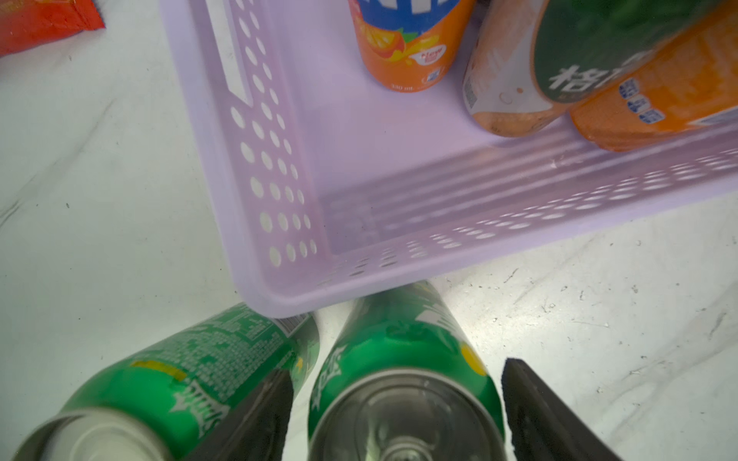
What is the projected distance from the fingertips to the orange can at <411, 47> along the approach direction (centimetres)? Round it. 8 cm
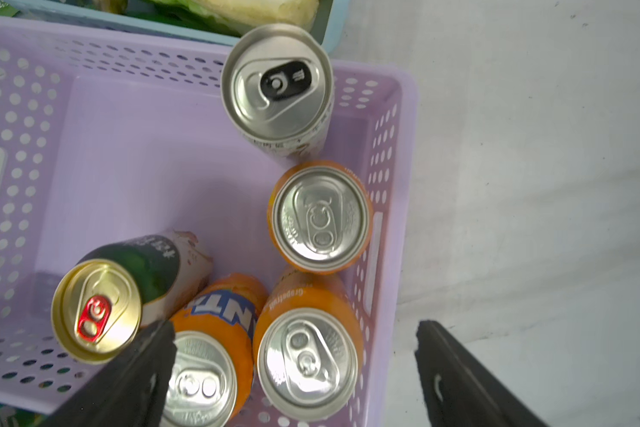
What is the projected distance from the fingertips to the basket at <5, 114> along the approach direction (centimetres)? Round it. 17 cm
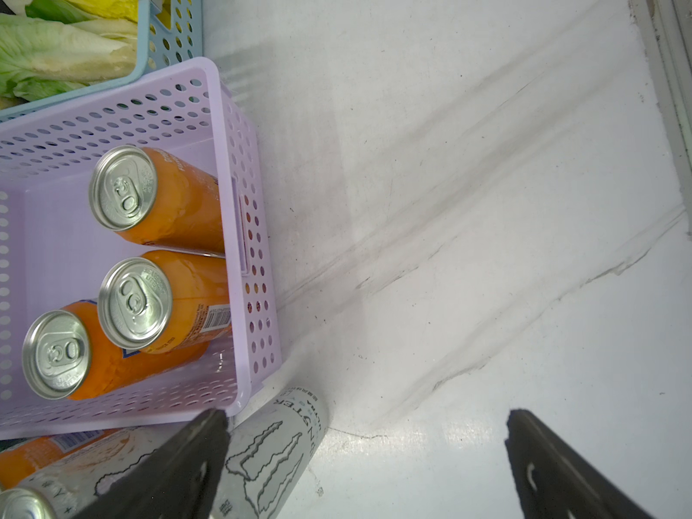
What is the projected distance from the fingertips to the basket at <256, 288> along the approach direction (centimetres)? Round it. 14 cm
